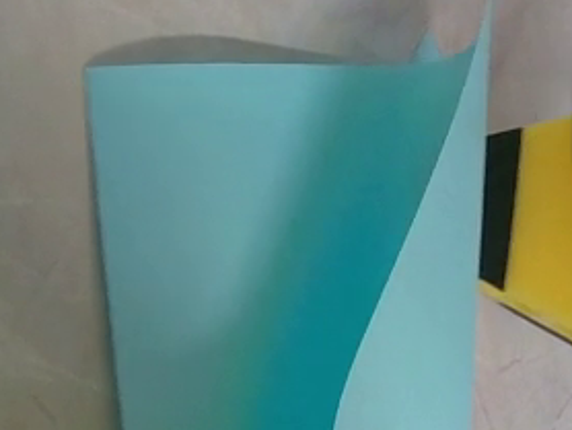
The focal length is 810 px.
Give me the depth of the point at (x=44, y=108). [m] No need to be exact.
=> Roughly 0.09 m
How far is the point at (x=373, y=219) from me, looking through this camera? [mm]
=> Roughly 119 mm
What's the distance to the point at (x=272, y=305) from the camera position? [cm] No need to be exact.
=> Roughly 11 cm
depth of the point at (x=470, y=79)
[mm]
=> Roughly 124 mm
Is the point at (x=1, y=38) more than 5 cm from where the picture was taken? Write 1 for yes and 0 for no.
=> 1
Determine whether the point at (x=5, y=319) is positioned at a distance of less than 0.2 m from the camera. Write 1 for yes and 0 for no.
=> 1
